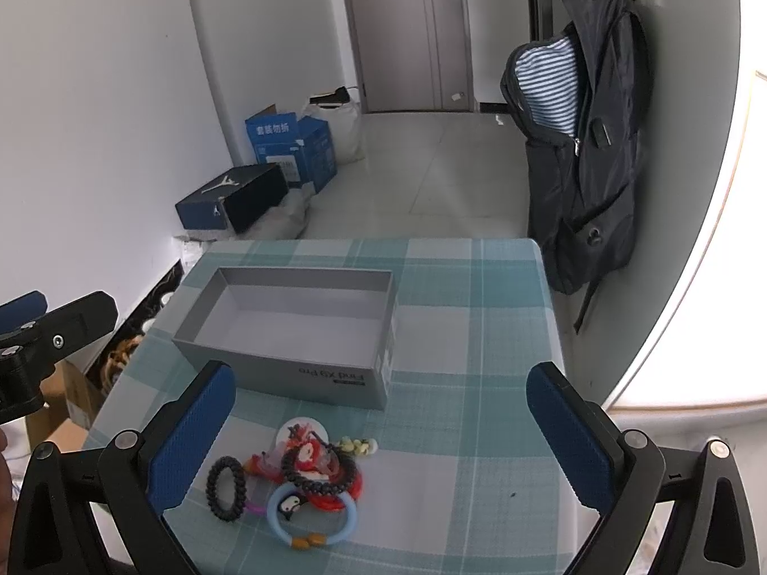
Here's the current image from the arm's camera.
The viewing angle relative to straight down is 46°.
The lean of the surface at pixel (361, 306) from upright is 2°.
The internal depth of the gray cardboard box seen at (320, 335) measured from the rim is 6 cm.
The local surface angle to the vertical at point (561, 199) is 12°.
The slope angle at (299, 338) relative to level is 1°.
